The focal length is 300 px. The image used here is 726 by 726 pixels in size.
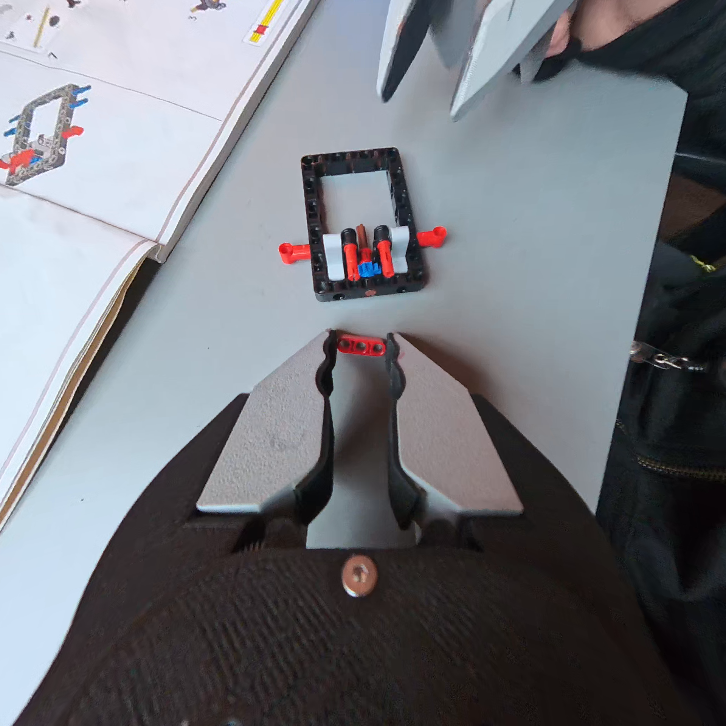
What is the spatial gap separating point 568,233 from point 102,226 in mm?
249

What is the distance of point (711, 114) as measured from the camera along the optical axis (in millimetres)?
206

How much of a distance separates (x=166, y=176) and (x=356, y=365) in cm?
15.0

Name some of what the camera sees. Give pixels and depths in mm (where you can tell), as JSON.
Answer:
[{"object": "small blue gear", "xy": [369, 270], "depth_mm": 151}, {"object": "short red three-hole beam", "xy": [360, 346], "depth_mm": 150}, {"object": "grey table", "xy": [530, 275], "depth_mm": 165}, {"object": "brown axle", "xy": [363, 243]}]

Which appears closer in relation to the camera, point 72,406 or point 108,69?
point 72,406

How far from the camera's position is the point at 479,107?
191 mm

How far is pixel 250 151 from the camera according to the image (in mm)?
181

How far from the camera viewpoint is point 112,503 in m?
0.134

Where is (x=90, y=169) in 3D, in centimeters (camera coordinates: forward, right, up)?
(16.9, -15.1, 10.7)

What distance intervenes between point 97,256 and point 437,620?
197mm

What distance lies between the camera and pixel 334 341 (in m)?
0.132

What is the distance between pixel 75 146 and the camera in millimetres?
172

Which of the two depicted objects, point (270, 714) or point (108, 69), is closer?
point (270, 714)

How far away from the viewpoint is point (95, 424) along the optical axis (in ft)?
0.466

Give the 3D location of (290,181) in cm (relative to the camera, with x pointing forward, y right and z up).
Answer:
(17.6, -4.2, 10.5)

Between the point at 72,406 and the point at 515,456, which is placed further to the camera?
the point at 72,406

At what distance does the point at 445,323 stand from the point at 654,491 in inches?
5.32

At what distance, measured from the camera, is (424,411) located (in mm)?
88
